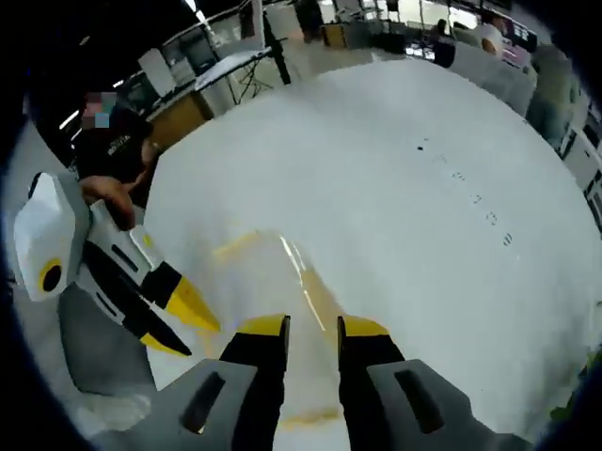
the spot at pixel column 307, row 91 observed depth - 47 centimetres
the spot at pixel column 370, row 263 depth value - 22 centimetres
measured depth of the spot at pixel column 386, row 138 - 31 centimetres
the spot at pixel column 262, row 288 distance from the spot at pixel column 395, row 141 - 32 centimetres
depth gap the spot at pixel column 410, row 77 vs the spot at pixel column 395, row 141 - 14 centimetres
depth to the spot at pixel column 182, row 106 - 130 centimetres
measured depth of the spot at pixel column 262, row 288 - 23 centimetres
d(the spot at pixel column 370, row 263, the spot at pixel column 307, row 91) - 51 centimetres
